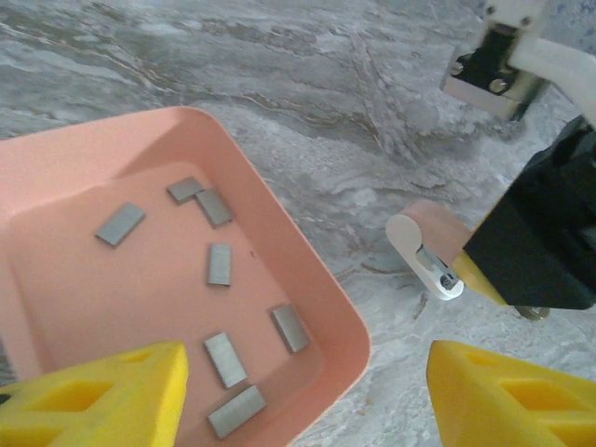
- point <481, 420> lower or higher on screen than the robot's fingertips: lower
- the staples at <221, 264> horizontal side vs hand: left
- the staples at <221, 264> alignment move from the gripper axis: left 5.0 cm, then down 4.1 cm
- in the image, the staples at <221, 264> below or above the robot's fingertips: above
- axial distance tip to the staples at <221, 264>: 11.3 cm
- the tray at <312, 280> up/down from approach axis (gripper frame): down 4.1 cm
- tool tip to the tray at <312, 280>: 10.5 cm
